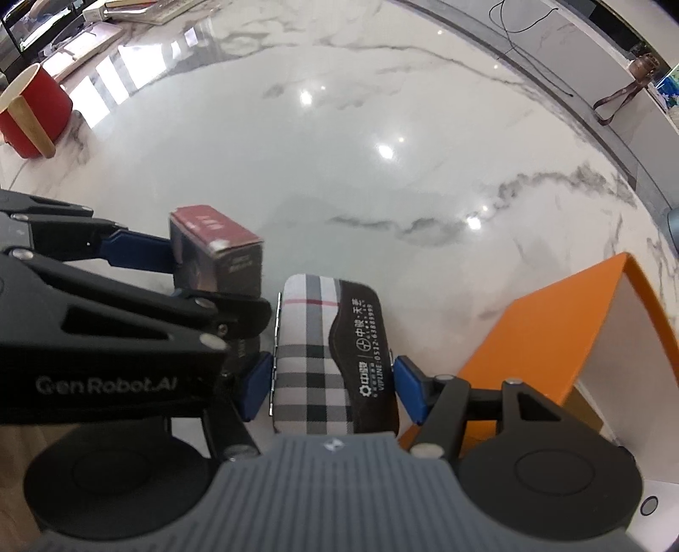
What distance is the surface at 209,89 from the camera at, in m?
roughly 0.261 m
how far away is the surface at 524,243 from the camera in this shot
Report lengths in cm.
roughly 24.0 cm
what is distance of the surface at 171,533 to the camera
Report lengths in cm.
roughly 3.3 cm
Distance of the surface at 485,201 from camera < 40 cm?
yes
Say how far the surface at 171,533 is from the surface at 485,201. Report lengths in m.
roughly 0.287 m
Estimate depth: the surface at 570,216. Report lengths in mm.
roughly 253 mm
